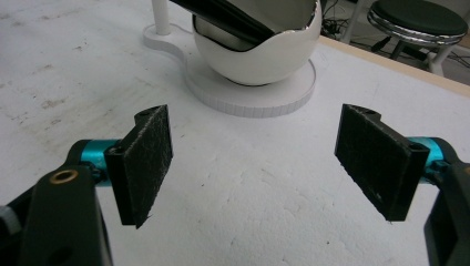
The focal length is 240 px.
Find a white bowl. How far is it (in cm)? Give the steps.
Pixel: (255, 65)
Edge pixels: (195, 42), (316, 42)
Size in pixels = 316 − 195 = 121 px
Actual size ≈ 12.0 cm
Distance from the camera = focal length × actual size ÷ size in pixels = 240 × 12.0 ÷ 121 = 23.8 cm
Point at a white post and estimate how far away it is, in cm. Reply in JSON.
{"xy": [163, 26], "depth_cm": 33.7}
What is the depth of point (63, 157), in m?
0.211
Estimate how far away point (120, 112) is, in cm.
25.2
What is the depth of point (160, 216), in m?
0.182
